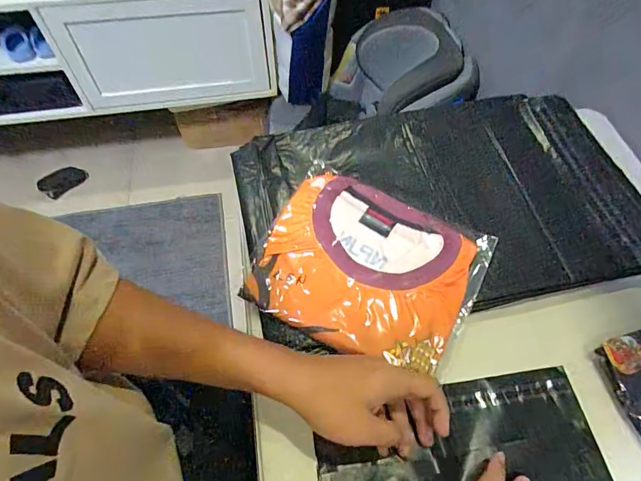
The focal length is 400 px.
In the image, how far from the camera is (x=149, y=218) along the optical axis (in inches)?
56.40

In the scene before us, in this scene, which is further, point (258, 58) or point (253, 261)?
point (258, 58)

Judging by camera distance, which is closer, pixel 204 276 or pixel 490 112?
pixel 490 112

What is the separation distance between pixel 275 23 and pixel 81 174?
36.86 inches

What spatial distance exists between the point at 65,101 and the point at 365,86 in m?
0.921

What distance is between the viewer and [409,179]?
0.542 meters

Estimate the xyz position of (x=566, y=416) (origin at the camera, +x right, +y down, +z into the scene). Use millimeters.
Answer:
(257, 183, 414)

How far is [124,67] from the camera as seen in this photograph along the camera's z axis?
1184 millimetres

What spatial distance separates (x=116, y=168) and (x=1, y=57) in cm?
48.7

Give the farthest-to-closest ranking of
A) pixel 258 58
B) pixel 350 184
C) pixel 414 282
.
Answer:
pixel 258 58 > pixel 350 184 > pixel 414 282

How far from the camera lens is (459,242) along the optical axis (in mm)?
475

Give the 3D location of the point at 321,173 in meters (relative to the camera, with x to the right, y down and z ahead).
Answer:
(0.003, -0.088, 0.527)

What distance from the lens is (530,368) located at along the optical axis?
43.9cm

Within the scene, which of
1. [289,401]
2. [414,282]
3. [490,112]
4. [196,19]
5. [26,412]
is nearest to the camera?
[26,412]

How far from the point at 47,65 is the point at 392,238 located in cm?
119.3

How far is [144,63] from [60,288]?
3.403 feet

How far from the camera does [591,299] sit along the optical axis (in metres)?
0.474

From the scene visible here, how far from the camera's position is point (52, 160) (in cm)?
150.4

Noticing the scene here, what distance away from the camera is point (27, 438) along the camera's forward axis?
232 mm

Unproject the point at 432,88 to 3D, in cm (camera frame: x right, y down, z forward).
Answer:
(28.8, -38.4, 101.4)

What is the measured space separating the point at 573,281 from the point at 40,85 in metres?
1.420

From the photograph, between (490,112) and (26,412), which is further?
(490,112)

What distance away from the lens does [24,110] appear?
124.6 cm
